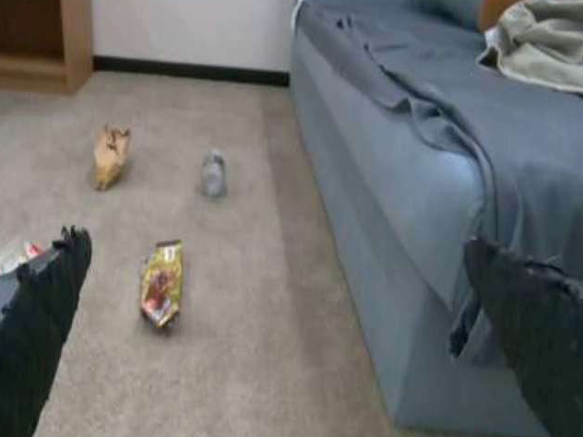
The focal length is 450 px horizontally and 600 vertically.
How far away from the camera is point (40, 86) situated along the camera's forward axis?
1.492 meters

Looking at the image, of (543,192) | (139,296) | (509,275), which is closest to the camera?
(509,275)

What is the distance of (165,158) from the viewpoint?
1.208 m

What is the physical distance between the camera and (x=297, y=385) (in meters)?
0.642

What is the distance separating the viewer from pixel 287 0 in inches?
71.64

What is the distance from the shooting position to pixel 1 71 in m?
1.458

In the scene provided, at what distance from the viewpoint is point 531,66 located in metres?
0.797

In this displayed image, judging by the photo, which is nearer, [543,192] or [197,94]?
[543,192]

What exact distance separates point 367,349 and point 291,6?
136.7 centimetres

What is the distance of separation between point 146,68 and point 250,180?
3.034 ft

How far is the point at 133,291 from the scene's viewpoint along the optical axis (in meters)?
0.745

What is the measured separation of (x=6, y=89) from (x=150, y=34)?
570 millimetres

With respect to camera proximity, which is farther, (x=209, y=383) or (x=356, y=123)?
(x=356, y=123)

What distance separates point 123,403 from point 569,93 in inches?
29.86

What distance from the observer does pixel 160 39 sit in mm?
1803

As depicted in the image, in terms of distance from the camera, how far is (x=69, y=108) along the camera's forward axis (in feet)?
4.663

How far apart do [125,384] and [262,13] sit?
1.469 m

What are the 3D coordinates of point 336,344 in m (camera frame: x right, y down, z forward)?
(0.070, 0.152, 0.725)

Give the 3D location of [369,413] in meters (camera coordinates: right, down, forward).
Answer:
(0.106, 0.202, 0.624)

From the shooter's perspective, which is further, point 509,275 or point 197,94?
point 197,94

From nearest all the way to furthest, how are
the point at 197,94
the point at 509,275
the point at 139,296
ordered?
the point at 509,275
the point at 139,296
the point at 197,94

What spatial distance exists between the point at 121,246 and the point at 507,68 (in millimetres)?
740

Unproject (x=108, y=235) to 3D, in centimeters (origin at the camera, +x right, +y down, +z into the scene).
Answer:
(-37.0, 2.6, 87.0)
